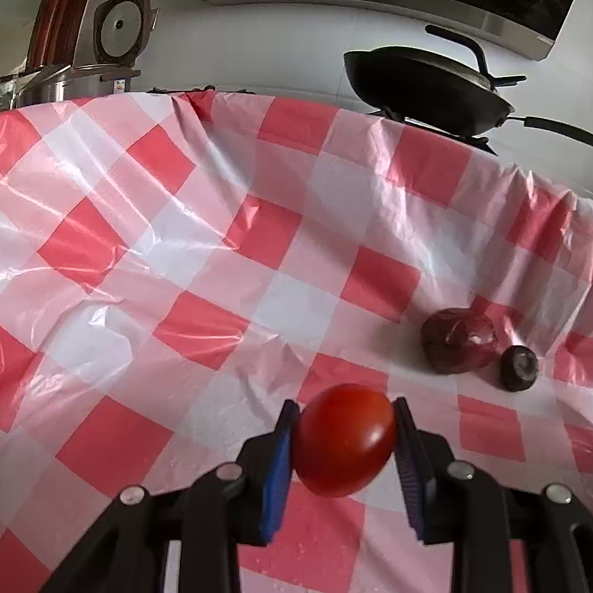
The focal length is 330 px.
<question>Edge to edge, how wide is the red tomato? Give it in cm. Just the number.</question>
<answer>3.1</answer>
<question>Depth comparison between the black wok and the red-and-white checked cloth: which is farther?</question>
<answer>black wok</answer>
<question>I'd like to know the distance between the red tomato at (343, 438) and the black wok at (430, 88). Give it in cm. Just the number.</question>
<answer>49.4</answer>
